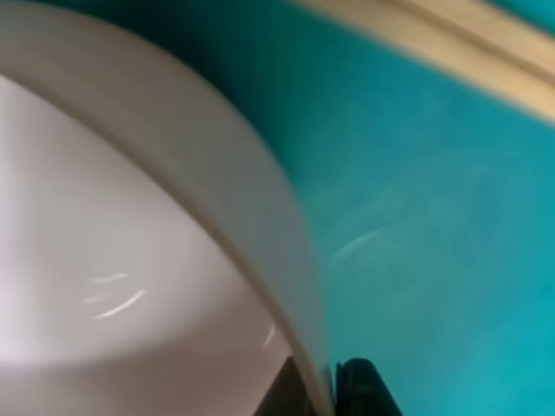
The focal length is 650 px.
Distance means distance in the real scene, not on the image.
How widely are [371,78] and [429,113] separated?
0.046ft

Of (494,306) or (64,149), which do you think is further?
(494,306)

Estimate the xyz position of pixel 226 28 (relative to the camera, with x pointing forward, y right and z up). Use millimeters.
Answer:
(118, -9, 33)

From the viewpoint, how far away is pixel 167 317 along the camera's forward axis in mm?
141

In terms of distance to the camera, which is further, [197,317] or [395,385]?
[395,385]

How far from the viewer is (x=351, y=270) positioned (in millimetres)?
144

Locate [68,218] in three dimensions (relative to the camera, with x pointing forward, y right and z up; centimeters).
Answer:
(13.5, -4.2, -0.2)

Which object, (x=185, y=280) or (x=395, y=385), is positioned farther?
(x=395, y=385)

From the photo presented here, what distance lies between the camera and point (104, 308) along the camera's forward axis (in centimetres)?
14.2

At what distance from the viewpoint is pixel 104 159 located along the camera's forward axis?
0.13 metres

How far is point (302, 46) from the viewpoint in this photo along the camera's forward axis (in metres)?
0.12

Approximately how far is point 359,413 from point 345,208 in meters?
0.07

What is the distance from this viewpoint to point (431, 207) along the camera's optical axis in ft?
0.45

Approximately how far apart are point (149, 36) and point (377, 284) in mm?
72

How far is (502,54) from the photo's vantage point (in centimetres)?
11.9

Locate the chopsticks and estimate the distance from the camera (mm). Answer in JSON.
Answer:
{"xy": [490, 28], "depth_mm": 116}

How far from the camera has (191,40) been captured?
0.12 meters

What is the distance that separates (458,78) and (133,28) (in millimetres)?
62
